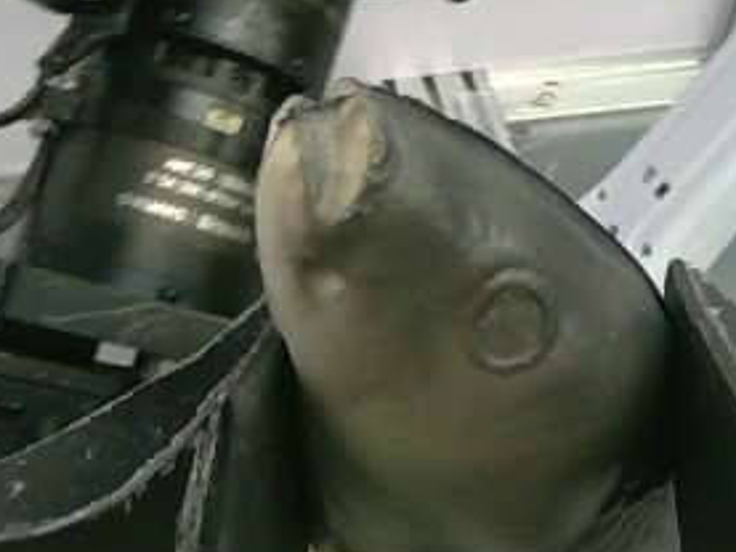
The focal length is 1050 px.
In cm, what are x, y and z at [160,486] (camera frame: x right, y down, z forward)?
(-1.5, 1.6, 8.2)

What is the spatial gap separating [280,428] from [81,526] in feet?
0.143

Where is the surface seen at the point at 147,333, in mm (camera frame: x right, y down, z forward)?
(-42, 11, 212)

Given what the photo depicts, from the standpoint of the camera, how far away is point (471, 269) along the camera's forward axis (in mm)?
103

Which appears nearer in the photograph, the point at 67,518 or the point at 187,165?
the point at 67,518

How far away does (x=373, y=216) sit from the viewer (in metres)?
0.098

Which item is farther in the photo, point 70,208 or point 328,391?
point 70,208

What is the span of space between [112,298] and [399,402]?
11.3 centimetres

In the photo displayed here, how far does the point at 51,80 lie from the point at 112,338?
61mm

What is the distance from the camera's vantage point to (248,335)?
121mm

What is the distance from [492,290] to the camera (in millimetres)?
105

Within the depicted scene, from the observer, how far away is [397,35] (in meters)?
0.749

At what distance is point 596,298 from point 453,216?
0.87 inches

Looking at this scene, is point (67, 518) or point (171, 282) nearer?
point (67, 518)

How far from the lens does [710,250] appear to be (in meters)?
0.437

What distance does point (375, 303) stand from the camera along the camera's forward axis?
10.4cm

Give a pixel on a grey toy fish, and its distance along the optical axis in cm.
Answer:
(468,348), 10.7 cm

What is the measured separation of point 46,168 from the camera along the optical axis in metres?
0.231
